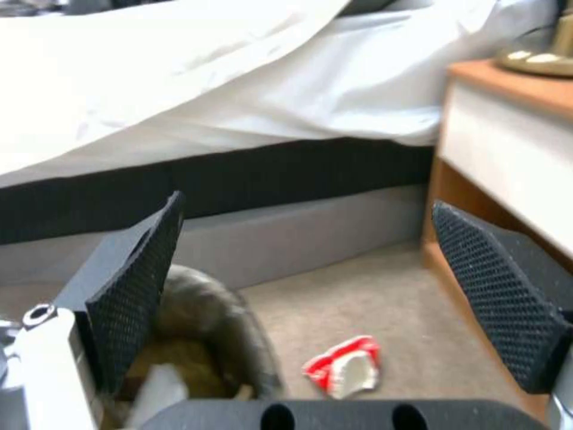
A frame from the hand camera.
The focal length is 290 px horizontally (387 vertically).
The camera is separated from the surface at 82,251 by 78.0 centimeters.
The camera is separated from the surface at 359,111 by 67.6 centimeters.
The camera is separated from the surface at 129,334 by 8.4 centimeters.
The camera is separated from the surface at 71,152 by 60.0 centimeters.
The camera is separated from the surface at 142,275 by 8.9 centimeters.
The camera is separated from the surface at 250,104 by 63.6 centimeters.
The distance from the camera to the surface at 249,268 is 82.7 centimeters.
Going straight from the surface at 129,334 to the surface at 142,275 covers 1.3 centimeters.
